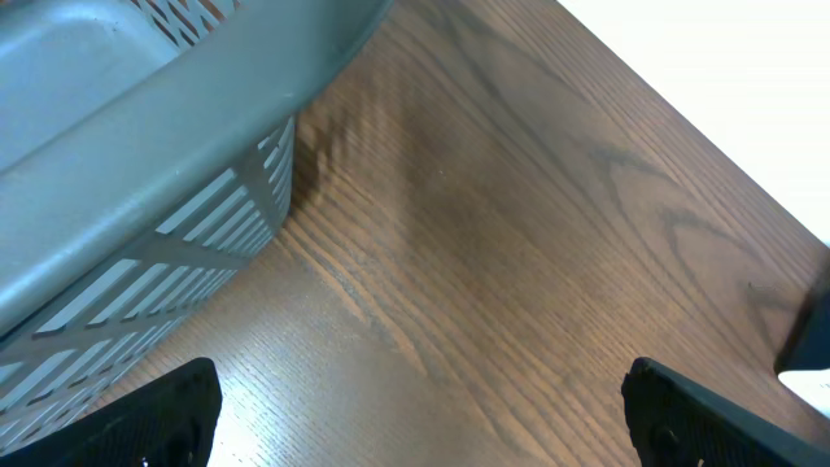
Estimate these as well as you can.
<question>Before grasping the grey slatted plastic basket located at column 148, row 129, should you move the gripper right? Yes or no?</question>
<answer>no</answer>
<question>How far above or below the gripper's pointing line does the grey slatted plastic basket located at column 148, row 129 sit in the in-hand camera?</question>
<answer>55 millimetres up</answer>
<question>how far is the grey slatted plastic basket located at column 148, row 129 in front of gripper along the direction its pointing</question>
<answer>10 millimetres</answer>
